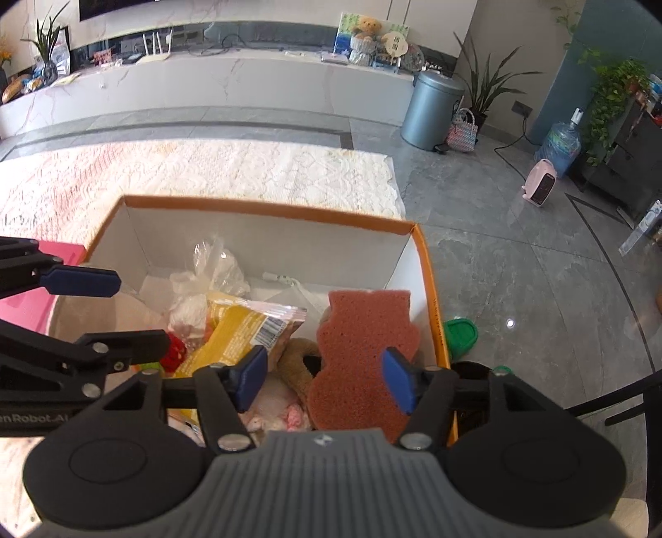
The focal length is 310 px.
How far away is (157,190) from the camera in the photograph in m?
0.405

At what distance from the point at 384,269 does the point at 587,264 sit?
151.7cm

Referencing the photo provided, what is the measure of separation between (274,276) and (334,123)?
1409 mm

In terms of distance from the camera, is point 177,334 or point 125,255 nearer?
point 177,334

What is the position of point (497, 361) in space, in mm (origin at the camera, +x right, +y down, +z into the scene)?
(501, 237, 789)

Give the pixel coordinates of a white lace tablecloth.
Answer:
(207, 166)

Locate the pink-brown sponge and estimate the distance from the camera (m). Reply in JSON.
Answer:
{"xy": [364, 348], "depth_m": 0.199}

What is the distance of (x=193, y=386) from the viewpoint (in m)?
0.083

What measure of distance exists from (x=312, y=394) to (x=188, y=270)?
0.222 m

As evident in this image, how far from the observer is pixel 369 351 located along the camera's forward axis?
19.7cm

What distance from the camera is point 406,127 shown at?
144.0 cm

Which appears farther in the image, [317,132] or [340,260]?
[317,132]

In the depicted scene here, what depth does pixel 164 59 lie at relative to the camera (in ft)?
3.872

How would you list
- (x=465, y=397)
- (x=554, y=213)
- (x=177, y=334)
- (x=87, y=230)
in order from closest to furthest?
(x=465, y=397)
(x=177, y=334)
(x=87, y=230)
(x=554, y=213)

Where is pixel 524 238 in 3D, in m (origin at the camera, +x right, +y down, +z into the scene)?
(0.873, -0.184, 1.160)

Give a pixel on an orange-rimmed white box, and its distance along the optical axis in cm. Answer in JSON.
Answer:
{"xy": [265, 206], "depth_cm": 25.6}

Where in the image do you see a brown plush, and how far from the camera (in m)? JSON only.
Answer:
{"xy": [296, 356], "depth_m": 0.223}

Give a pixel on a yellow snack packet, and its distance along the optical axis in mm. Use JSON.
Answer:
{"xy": [236, 331], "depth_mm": 203}

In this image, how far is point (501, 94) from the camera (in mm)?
1534

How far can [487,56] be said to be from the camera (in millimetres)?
1332

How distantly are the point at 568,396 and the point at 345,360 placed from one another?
3.293ft

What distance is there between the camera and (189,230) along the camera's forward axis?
27.4cm
